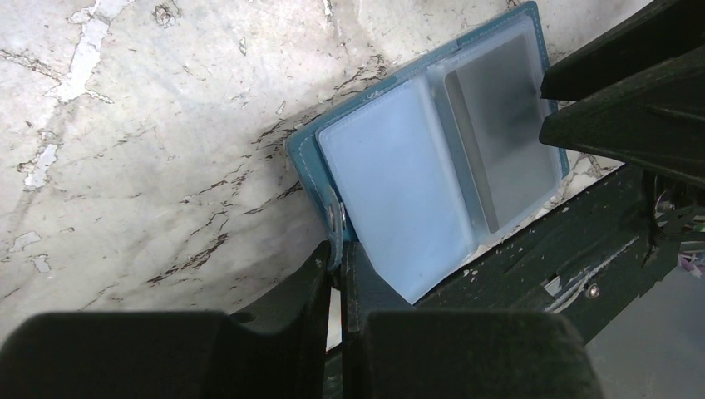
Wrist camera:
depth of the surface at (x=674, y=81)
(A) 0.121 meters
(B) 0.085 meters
(A) 0.121 meters
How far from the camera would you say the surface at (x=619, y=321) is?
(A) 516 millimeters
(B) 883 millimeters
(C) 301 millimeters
(C) 301 millimeters
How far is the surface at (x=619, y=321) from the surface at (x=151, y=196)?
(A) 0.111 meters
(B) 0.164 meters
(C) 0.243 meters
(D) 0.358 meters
(D) 0.358 meters
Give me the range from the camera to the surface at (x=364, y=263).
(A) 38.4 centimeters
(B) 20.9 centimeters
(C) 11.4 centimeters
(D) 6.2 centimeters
(C) 11.4 centimeters
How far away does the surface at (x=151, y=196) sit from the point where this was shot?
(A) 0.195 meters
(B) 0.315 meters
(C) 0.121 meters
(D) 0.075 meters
(C) 0.121 meters
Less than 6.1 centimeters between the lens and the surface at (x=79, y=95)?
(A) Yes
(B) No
(B) No
